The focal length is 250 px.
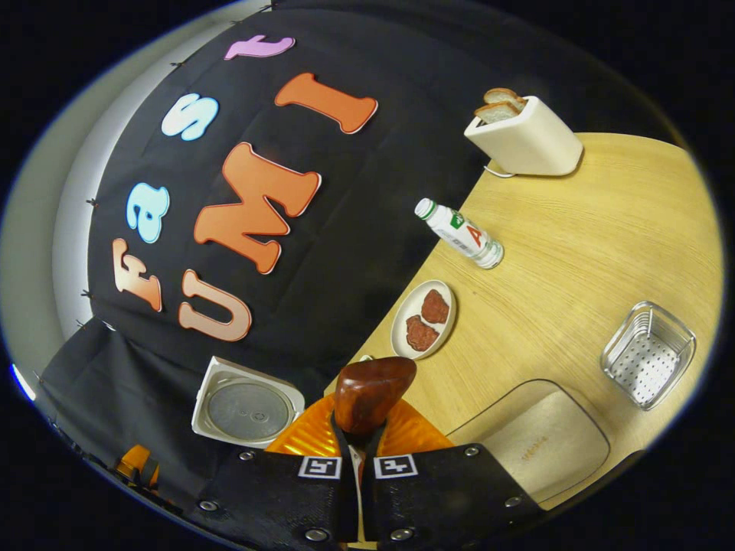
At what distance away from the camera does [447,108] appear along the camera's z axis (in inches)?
22.81

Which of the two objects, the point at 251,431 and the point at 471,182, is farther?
the point at 471,182

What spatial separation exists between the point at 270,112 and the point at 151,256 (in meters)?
0.715

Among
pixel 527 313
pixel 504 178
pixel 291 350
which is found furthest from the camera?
pixel 291 350

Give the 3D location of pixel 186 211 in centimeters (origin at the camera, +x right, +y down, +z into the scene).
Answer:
(-59.2, -24.5, 62.4)

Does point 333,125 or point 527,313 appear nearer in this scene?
point 527,313

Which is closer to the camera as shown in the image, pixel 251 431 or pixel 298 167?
pixel 251 431

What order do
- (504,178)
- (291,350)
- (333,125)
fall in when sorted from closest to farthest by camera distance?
(504,178), (333,125), (291,350)

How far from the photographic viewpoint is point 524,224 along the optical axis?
15.66 inches

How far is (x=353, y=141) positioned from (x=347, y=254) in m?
0.395

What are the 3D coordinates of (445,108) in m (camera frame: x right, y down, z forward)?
(0.256, -0.602, 0.579)

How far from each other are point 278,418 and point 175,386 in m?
0.709

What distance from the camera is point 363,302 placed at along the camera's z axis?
841mm

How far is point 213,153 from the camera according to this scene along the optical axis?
56.8 centimetres

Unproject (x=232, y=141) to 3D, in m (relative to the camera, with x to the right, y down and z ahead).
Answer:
(-0.406, -0.471, 0.564)

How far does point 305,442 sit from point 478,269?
491mm

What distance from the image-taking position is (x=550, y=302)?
0.286 meters

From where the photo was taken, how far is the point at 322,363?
0.951m

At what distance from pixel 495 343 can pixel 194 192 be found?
91.5cm

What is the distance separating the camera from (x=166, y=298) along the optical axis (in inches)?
28.66

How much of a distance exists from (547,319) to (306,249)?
2.176 ft

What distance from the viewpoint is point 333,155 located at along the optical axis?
2.060ft

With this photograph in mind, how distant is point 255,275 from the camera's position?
0.749m
